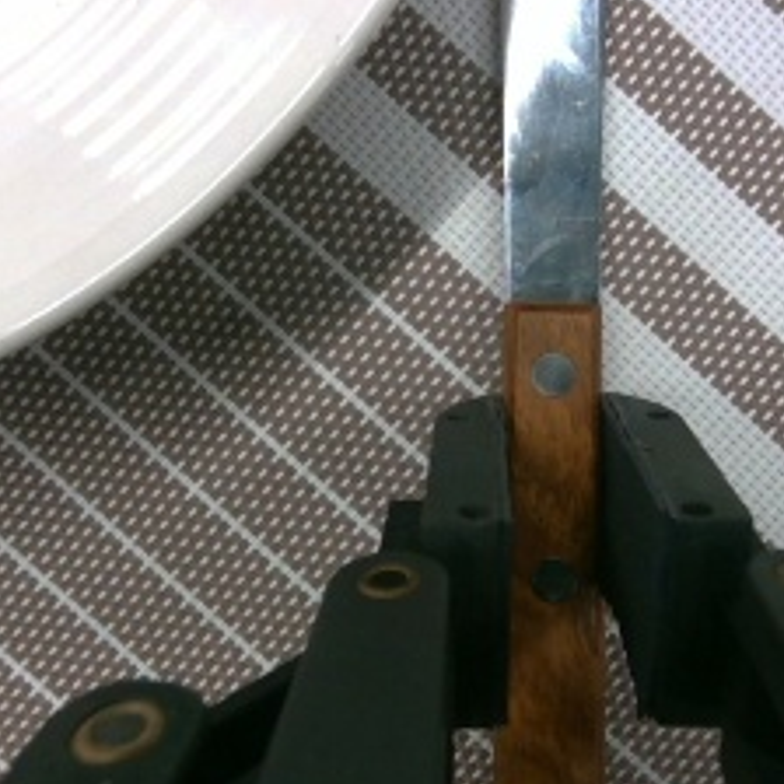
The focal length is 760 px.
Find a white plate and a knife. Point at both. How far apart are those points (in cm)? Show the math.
White plate: at (8, 131), depth ≈ 9.3 cm
Knife: at (547, 740), depth ≈ 9.2 cm
Difference in the image plane ≈ 10.0 cm
Depth difference = 9.3 - 9.2 = 0.1 cm
Straight-line distance = √(difference in the image plane² + depth difference²) = √(10.0² + 0.1²) = 10.0 cm
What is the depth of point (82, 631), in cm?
11.9
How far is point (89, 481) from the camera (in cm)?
11.8
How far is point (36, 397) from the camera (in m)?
0.118
